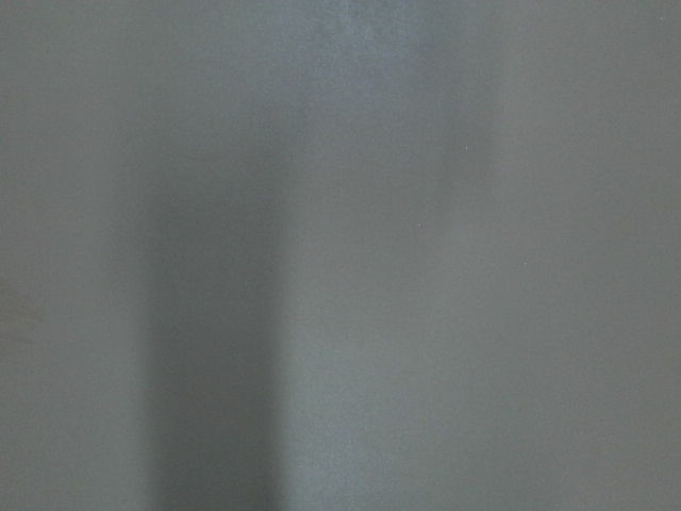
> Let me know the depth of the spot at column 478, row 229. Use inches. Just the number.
13.9
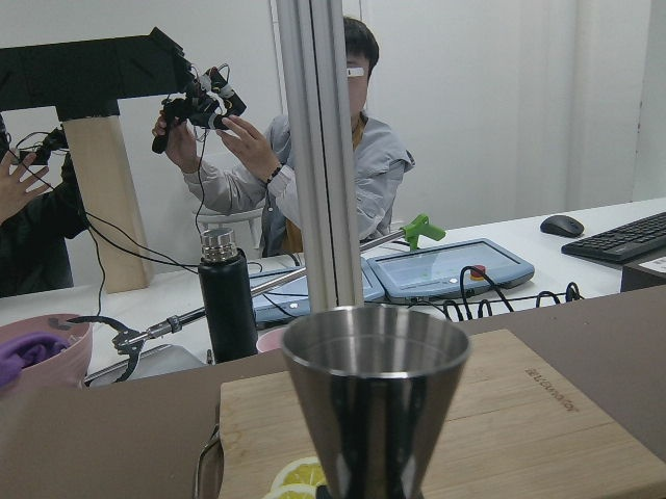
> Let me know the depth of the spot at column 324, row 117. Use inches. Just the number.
19.4
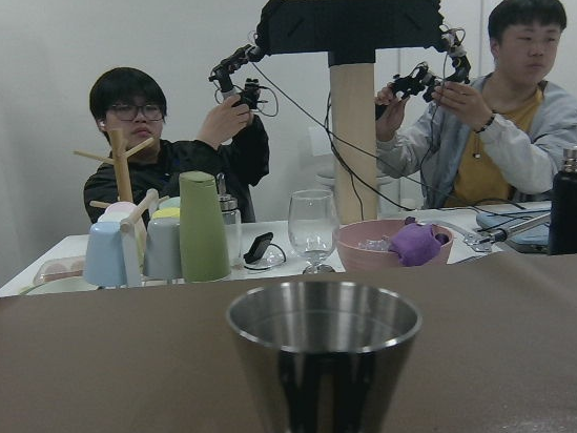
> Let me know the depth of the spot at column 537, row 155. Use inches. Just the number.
52.2
